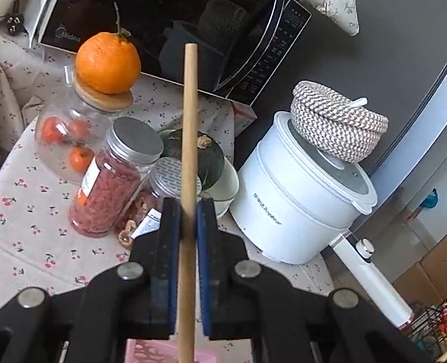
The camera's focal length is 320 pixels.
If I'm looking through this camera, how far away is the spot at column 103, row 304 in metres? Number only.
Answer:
0.068
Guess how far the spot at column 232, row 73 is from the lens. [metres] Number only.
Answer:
0.575
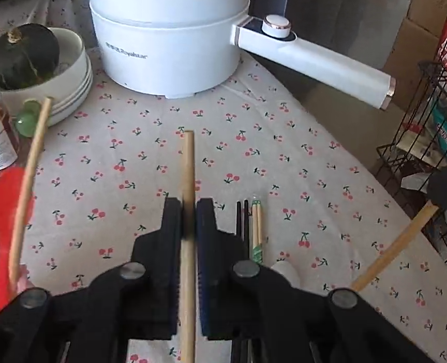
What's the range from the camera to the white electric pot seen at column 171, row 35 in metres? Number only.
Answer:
0.327
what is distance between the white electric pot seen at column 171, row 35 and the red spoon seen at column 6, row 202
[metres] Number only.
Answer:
0.262
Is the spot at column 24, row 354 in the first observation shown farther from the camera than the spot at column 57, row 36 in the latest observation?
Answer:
No
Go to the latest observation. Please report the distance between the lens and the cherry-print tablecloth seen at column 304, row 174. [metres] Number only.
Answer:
0.367
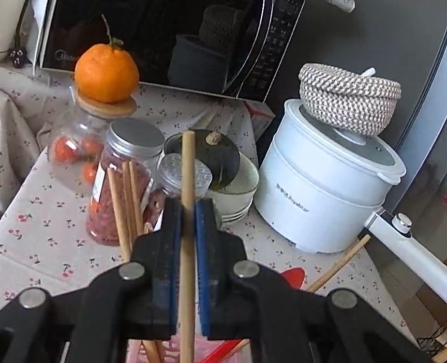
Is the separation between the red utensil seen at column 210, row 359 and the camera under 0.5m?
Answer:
Yes
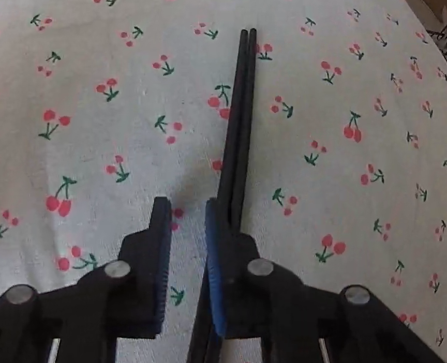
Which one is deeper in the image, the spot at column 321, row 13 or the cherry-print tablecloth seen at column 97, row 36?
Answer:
spot at column 321, row 13
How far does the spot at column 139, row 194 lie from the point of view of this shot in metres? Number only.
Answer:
0.132
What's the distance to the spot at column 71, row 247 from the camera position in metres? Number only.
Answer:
0.121
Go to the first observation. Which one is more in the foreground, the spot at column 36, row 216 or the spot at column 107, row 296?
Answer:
spot at column 107, row 296
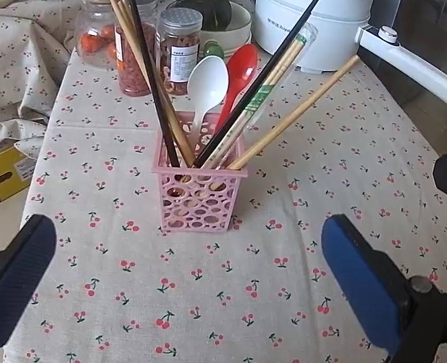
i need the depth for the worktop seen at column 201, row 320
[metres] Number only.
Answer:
0.268
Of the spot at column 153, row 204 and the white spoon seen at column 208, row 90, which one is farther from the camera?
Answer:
spot at column 153, row 204
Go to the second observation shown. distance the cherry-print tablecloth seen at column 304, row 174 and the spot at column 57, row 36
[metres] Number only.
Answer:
0.374
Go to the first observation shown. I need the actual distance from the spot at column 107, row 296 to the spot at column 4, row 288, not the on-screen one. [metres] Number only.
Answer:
0.259
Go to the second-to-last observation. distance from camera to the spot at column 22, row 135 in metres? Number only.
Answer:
0.123
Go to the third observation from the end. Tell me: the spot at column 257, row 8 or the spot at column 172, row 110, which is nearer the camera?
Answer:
spot at column 257, row 8
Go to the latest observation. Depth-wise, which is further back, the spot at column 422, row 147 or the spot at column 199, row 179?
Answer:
spot at column 422, row 147
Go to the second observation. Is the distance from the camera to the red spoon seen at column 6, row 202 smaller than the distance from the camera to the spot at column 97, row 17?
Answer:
Yes
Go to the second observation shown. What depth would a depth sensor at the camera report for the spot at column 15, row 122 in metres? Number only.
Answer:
0.277
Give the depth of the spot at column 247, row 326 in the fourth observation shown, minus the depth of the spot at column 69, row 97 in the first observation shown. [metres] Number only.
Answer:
-0.282
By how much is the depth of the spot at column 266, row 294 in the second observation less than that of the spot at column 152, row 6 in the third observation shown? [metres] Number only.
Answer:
0.342
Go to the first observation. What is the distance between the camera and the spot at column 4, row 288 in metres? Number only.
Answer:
0.241
